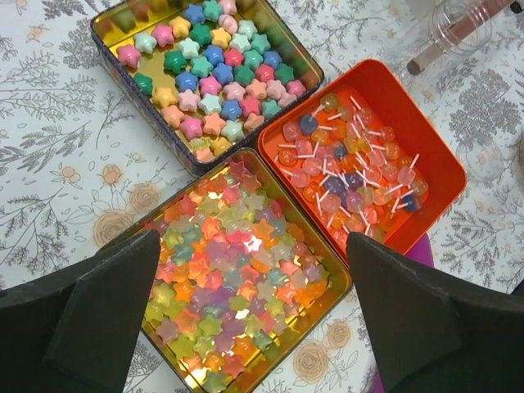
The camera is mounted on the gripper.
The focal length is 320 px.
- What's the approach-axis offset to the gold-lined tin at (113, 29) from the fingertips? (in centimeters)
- Approx. 24.4 centimeters
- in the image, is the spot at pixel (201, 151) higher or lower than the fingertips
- Higher
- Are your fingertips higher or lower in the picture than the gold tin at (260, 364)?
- Higher
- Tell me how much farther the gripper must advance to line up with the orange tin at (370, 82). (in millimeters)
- Approx. 266 millimeters
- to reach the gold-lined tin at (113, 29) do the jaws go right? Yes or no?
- No
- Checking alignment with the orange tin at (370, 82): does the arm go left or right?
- Right
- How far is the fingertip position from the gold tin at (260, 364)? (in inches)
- Approx. 7.9 inches
